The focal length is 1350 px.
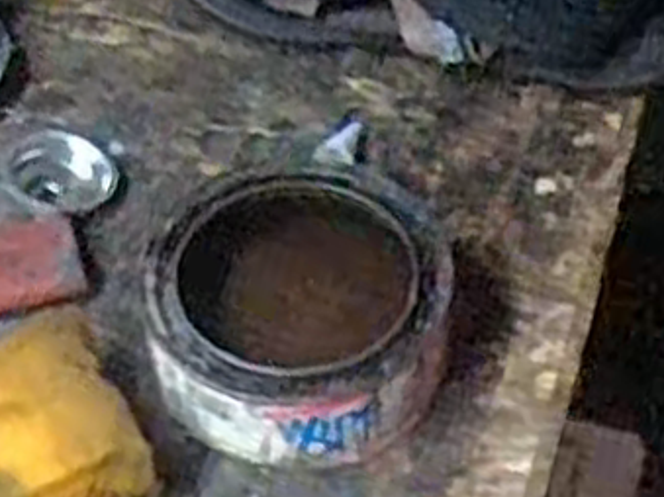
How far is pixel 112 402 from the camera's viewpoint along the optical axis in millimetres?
435

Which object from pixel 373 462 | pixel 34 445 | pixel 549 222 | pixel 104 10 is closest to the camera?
pixel 34 445

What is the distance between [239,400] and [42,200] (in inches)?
5.82

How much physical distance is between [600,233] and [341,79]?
0.135 metres

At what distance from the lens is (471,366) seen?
0.487 meters

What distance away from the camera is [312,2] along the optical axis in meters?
0.574

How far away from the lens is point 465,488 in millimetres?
460

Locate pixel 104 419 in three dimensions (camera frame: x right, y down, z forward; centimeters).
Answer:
(-7.2, 5.5, 42.9)

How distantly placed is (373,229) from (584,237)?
9.0 cm

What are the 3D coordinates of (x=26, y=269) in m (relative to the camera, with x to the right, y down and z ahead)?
(-0.116, 0.008, 0.506)

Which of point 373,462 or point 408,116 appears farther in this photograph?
point 408,116

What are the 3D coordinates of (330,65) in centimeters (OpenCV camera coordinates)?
(-0.1, -8.1, 60.0)

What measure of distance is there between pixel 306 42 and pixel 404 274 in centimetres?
16.8

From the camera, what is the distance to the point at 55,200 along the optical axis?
1.767 feet

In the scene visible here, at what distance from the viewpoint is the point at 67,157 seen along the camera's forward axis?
55.7 centimetres

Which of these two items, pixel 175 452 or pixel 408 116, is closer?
pixel 175 452

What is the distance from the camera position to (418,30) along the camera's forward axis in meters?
0.560

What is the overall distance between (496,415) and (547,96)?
161 mm

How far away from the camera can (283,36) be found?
0.604 meters

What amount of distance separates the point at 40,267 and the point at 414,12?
0.606ft

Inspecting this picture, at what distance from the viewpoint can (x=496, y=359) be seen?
1.615 ft

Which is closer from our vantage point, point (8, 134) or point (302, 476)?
point (302, 476)

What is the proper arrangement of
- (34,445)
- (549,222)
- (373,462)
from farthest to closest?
(549,222) → (373,462) → (34,445)
